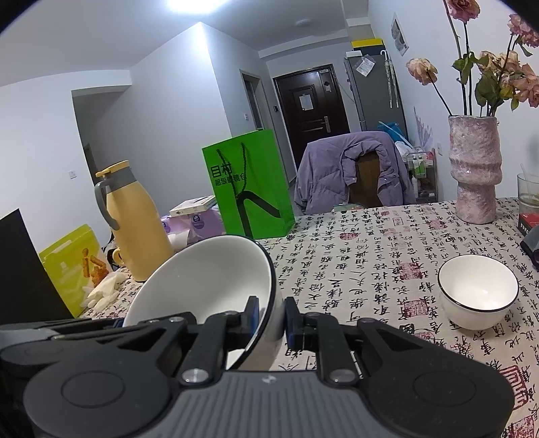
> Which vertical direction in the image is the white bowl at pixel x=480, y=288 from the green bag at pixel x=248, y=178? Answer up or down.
down
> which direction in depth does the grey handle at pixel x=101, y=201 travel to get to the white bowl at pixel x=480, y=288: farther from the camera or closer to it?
closer
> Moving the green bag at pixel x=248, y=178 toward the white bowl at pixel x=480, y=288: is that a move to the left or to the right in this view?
right
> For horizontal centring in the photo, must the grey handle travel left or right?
right
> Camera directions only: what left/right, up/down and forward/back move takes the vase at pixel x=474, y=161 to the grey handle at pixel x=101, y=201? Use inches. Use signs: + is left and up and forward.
[+32.6, -2.8, +4.8]
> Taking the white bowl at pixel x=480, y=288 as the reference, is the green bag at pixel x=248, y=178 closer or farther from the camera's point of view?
farther
